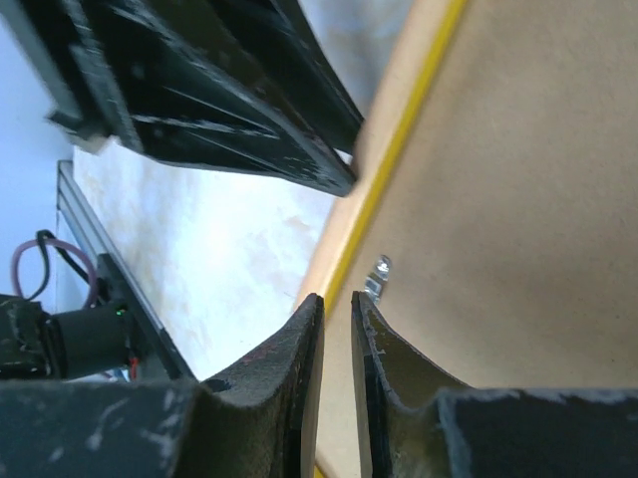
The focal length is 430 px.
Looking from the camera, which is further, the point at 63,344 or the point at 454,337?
the point at 63,344

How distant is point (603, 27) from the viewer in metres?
0.107

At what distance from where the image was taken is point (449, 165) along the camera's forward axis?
0.144 metres

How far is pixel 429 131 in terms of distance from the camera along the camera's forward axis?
0.149m

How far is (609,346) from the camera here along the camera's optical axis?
0.367 ft

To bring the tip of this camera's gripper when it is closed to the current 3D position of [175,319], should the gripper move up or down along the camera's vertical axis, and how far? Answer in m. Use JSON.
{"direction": "down", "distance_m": 0.045}

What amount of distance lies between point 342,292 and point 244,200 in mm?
104

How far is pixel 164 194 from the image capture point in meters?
0.357

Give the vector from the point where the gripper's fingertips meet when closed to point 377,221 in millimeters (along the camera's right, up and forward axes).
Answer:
(17, 28, 23)

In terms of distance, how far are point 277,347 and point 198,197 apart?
233mm

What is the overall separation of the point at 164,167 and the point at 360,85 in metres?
0.219

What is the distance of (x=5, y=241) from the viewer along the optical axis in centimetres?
62.6

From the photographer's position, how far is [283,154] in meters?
0.154

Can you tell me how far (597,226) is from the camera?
111mm

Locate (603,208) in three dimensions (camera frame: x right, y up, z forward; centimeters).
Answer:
(7.6, 0.8, 11.0)

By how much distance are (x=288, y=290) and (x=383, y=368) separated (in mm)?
161

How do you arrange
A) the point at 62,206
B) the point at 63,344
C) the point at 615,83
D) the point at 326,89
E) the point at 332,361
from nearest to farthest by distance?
the point at 615,83 < the point at 326,89 < the point at 332,361 < the point at 63,344 < the point at 62,206

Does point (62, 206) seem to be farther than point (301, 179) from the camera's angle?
Yes

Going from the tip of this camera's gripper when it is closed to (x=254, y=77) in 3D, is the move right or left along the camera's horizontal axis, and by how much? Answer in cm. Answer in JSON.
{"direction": "left", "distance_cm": 2.6}

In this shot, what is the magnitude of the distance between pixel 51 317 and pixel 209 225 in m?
0.200

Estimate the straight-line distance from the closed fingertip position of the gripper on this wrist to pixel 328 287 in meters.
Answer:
0.039

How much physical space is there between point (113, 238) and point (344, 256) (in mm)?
373

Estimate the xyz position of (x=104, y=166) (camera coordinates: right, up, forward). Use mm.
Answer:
(-226, 76, 470)

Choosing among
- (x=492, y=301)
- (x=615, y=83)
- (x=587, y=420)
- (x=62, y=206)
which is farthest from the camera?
(x=62, y=206)

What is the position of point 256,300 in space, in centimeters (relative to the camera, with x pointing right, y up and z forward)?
(-3.8, -3.7, 26.7)

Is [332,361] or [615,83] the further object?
[332,361]

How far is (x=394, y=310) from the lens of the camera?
170 millimetres
